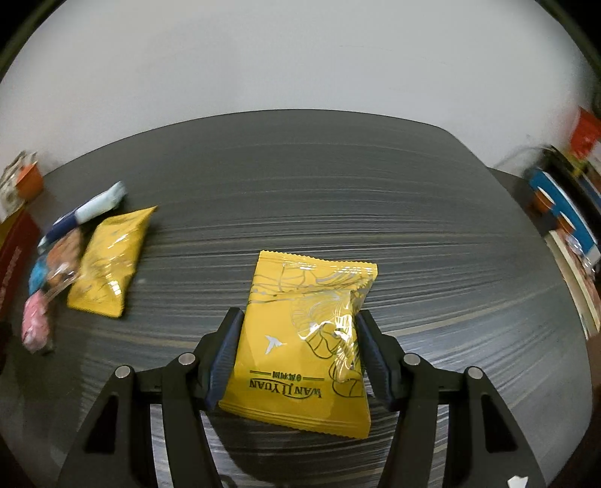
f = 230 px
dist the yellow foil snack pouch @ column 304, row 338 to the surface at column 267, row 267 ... 5.2 cm.
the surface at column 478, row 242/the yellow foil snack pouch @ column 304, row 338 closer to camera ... The yellow foil snack pouch @ column 304, row 338.
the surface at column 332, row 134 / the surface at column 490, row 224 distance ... 23.1 cm.
